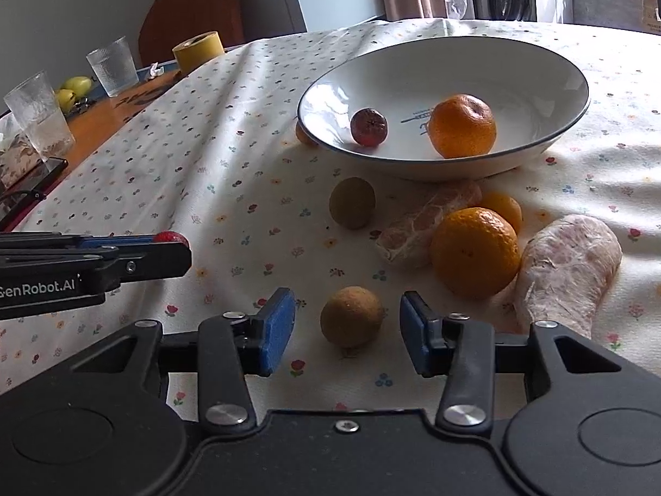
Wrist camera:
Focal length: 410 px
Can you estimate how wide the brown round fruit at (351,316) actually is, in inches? 1.0 in
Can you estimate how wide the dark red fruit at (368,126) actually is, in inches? 1.0 in
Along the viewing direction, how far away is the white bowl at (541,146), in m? 0.194 m
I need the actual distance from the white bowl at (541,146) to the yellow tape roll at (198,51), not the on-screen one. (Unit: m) 0.554 m
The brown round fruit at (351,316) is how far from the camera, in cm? 16.3 cm
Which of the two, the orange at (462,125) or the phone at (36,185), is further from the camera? the phone
